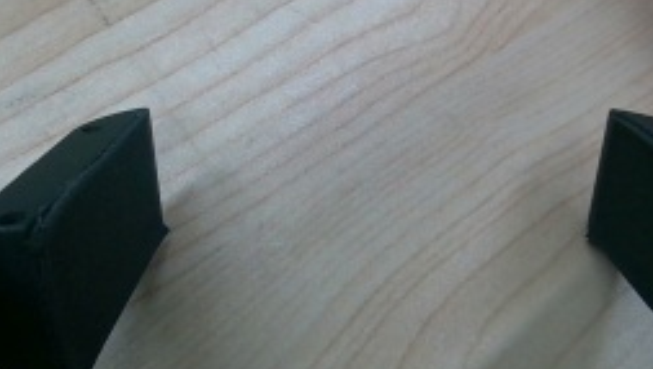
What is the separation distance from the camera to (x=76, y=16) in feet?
0.388

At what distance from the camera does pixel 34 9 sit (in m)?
0.119

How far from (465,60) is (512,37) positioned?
1.2 centimetres

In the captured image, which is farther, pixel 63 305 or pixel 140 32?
pixel 140 32

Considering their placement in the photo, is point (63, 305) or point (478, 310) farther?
point (478, 310)

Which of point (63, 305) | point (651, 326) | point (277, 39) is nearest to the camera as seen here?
point (63, 305)

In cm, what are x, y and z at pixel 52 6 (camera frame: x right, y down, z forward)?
(-6.0, -3.9, 11.9)

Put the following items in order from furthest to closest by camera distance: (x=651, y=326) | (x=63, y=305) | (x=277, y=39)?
(x=277, y=39) > (x=651, y=326) > (x=63, y=305)

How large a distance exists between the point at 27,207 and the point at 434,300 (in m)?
0.065

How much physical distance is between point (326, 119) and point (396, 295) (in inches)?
1.42

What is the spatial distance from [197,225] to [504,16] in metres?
0.078

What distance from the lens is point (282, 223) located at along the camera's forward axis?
0.103m

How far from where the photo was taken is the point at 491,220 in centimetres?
10.3

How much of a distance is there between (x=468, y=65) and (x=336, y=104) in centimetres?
2.9

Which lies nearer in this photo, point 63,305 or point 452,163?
point 63,305

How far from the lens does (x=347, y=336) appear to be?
9.6cm

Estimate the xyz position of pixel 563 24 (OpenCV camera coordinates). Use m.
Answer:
(0.052, -0.035, 0.118)

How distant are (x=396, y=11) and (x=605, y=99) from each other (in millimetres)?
47

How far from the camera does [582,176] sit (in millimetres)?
106

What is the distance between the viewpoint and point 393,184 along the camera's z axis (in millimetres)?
105

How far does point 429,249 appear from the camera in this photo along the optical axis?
0.332 ft

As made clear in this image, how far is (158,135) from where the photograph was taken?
0.109m

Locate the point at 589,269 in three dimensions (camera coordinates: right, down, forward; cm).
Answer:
(4.7, 1.5, 10.0)
